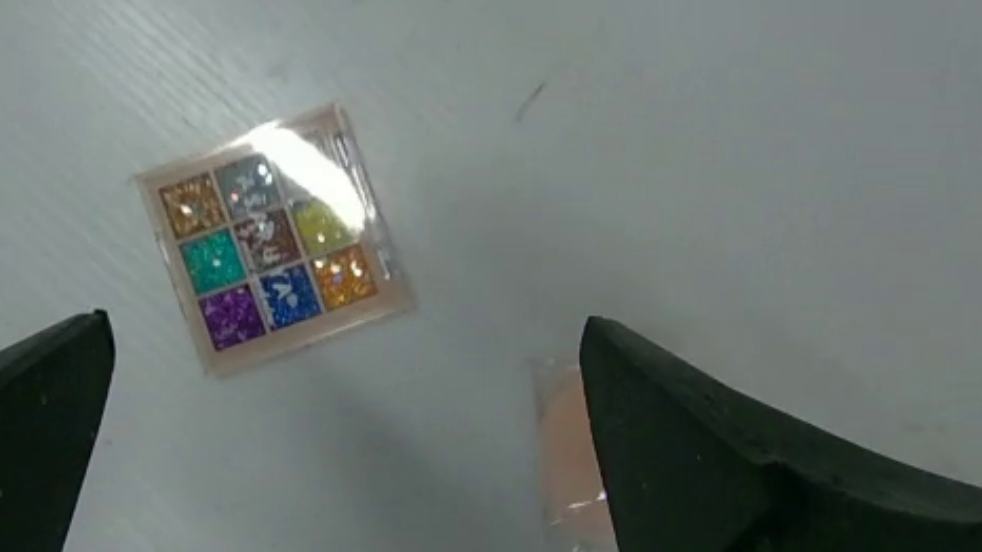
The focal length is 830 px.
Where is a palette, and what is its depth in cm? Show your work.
Position in the image: (268, 241)
Edges: (237, 139), (311, 341)
Apparent span = sqrt((311 - 237)^2 + (341 - 139)^2) = 215 px
Actual span: about 7.1 cm
Distance = focal length * actual span / apparent span = 830 * 7.1 / 215 = 27.4 cm
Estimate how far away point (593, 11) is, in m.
0.27
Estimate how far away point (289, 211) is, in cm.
27.4
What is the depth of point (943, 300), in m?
0.27
